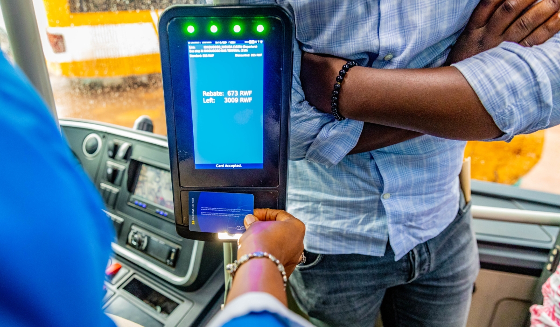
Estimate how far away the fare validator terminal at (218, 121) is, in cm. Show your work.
Opposite edges: (213, 5), (218, 240)
Real span ≈ 36.3 cm
Apparent span = √((218 - 213)² + (240 - 5)²) = 235 px
Focal length ≈ 350 px
Distance = focal length · real span / apparent span = 350 · 36.3 / 235 = 54.1 cm
